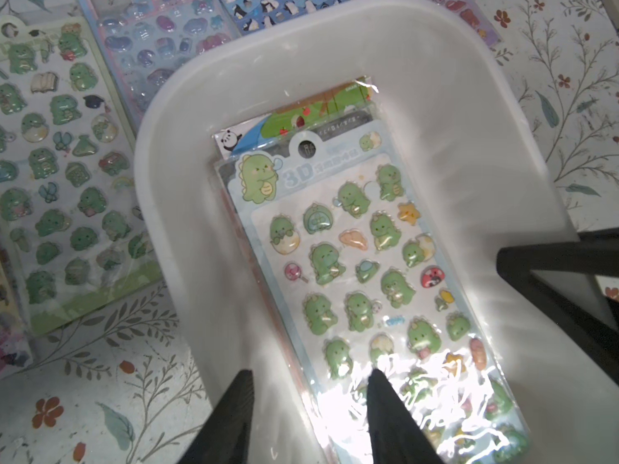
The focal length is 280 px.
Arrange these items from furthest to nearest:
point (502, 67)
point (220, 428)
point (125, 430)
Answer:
point (502, 67) → point (125, 430) → point (220, 428)

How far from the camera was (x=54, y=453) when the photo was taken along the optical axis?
0.539ft

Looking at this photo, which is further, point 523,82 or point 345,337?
point 523,82

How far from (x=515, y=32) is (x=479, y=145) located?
0.206 metres

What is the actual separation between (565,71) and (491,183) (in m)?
0.222

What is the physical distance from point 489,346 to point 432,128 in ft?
0.384

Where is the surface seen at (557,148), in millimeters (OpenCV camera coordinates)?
(217, -69, 243)

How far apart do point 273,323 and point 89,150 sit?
0.545 feet

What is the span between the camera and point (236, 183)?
0.147 m

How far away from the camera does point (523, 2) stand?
0.854ft

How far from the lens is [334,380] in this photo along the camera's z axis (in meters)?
0.147

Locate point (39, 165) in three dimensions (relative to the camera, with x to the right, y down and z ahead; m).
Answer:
(-0.179, -0.041, 0.182)

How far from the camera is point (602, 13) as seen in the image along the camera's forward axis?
0.893 ft

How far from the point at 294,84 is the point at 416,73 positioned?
63 mm

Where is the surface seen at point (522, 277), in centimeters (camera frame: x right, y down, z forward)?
(10.4, 2.1, 13.7)

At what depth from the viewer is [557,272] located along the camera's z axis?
0.414ft

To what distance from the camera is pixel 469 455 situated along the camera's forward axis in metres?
0.151

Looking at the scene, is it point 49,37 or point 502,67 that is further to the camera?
point 502,67

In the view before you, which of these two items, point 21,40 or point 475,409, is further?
point 21,40

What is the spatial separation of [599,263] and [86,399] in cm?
26.7

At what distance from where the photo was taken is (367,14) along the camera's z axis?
0.397 feet

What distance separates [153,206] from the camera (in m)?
0.107

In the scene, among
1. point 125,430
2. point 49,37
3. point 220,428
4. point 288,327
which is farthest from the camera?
point 49,37
